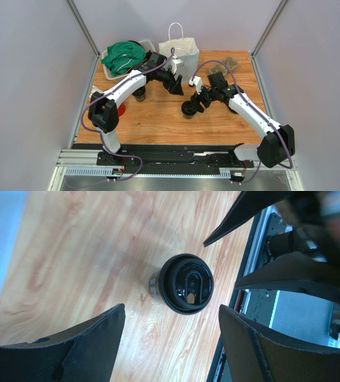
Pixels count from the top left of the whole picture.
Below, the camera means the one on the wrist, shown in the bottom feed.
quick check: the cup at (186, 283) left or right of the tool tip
right

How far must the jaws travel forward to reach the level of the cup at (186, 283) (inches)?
2.9

